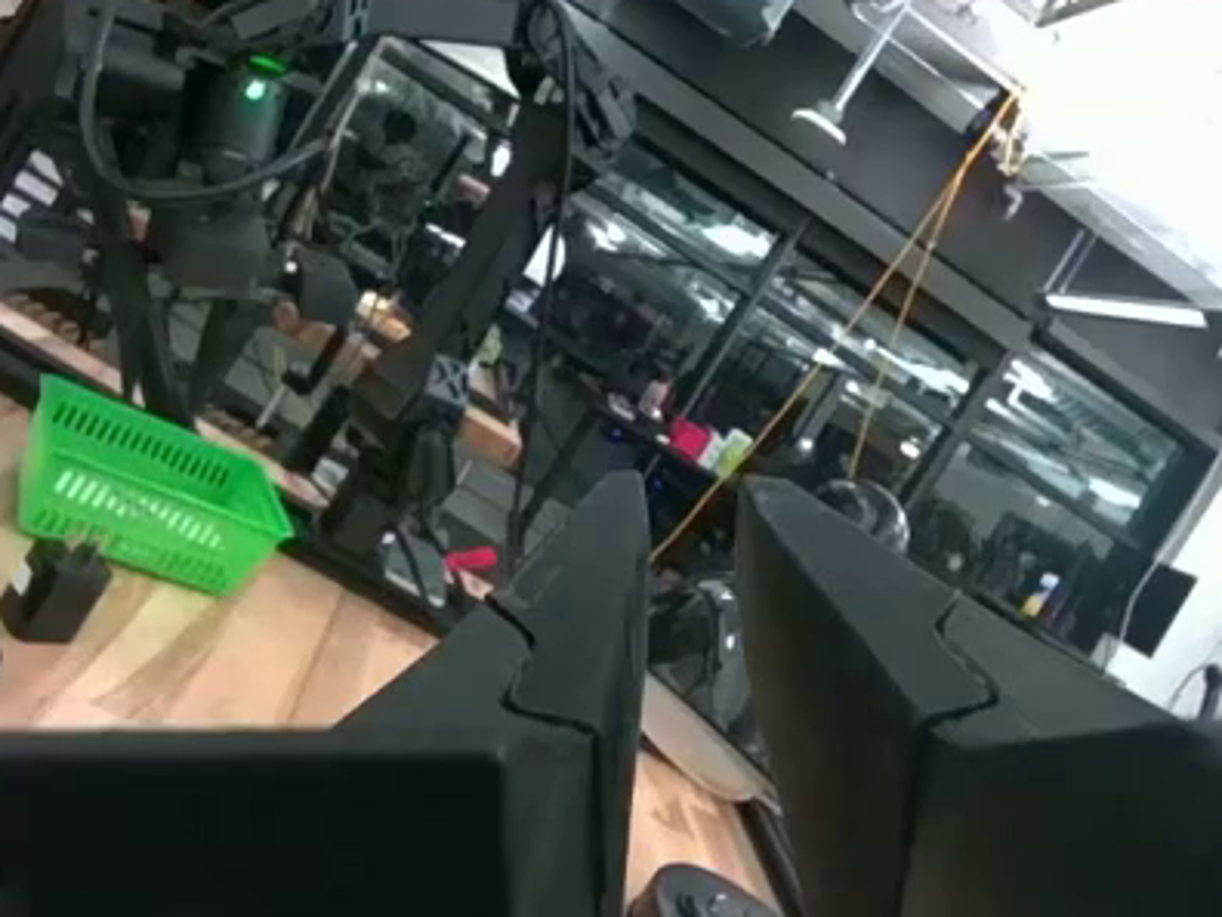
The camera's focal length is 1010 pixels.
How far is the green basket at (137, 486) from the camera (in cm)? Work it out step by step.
Physical span ≈ 15.2 cm
Opposite edges: (27, 449), (291, 536)
Span in pixels = √((291 - 27)² + (536 - 449)²) = 278 px
Depth = focal length · physical span / span in pixels = 1010 · 15.2 / 278 = 55.2 cm
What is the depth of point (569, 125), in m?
0.699
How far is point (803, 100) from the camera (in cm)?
431.7
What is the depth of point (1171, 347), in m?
4.379
